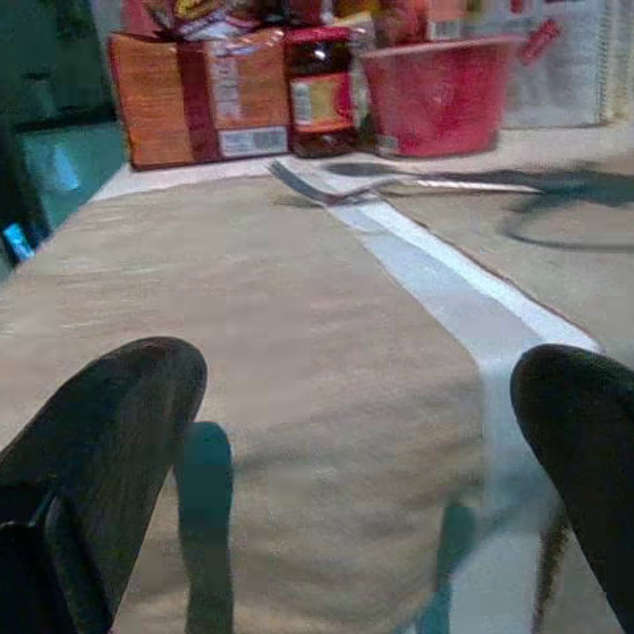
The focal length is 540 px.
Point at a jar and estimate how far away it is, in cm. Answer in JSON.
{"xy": [324, 131], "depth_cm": 47.2}
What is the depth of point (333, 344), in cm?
16.5
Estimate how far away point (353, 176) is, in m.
0.398
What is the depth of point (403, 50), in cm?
38.5
